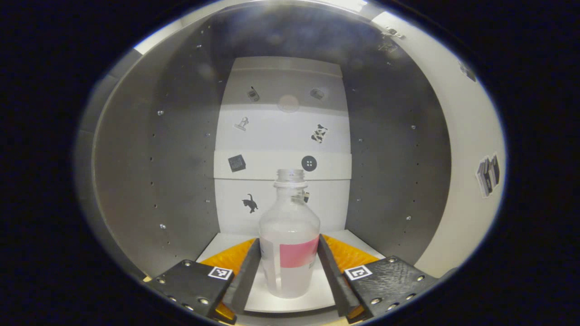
The spot at <388, 80> — depth?
A: 42.6 cm
B: 13.5 cm
C: 19.8 cm
D: 29.0 cm
C

What's the distance to the spot at <352, 256> from the camera position?
A: 8.9 cm
B: 19.6 cm
A

Say the depth of the spot at <266, 104>.
A: 8.3 cm
B: 17.7 cm
C: 80.4 cm
D: 37.7 cm
D

What's the depth to the spot at <182, 126>?
A: 18.9 cm
B: 4.1 cm
C: 8.8 cm
D: 1.9 cm
A

Depth ordering question: the spot at <392, 195> in front of the spot at <212, 164> relative to the camera?
A: Yes
B: No
A

please estimate depth for the spot at <182, 145>
A: 19.5 cm
B: 3.0 cm
C: 10.5 cm
D: 5.6 cm
A

